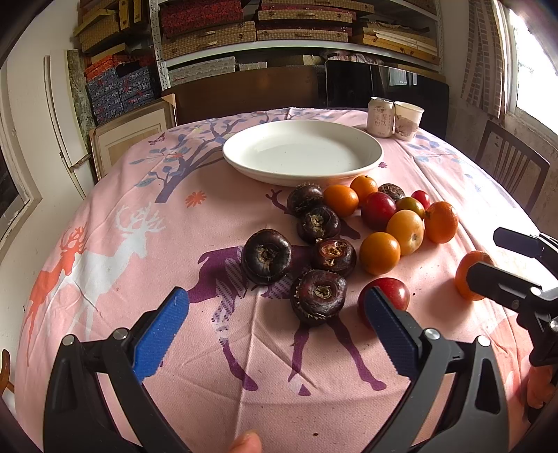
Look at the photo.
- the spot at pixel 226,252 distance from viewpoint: 20.9 centimetres.
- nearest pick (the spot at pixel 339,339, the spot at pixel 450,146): The spot at pixel 339,339.
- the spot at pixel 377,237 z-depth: 16.6 centimetres.
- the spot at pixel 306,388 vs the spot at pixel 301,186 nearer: The spot at pixel 306,388.
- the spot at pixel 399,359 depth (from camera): 6.6 centimetres.
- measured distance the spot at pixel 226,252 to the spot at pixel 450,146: 56.8 centimetres.
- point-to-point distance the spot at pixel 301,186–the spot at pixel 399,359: 17.8 centimetres.
